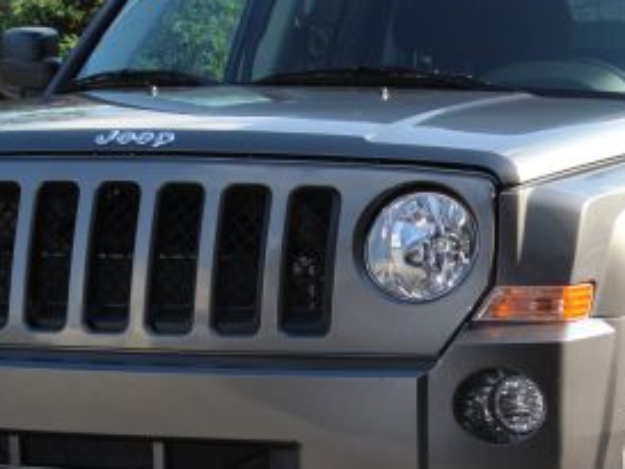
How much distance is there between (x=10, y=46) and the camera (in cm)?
722

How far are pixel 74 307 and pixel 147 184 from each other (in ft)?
1.03

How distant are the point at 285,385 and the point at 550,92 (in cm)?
151

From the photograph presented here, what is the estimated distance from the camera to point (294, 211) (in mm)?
5218

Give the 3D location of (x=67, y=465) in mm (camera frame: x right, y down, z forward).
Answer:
(-538, 508, 5332)

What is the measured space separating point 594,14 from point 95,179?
1.72 meters

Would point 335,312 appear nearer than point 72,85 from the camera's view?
Yes

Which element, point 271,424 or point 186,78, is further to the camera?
point 186,78

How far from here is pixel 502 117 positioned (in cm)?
567

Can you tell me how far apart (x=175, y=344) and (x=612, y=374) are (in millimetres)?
944

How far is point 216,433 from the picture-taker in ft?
16.8

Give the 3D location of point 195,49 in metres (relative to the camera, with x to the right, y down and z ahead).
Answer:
(-0.33, -0.52, 6.86)

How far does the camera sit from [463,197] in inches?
202

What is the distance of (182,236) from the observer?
532 centimetres

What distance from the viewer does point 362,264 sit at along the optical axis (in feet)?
16.8

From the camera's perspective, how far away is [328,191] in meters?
5.21

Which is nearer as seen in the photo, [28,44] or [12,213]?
[12,213]

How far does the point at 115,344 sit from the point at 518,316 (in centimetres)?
89

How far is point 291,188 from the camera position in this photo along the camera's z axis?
5.21 meters

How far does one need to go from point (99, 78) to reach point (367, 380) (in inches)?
81.6

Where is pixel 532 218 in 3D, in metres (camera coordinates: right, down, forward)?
(0.46, -0.03, 5.11)
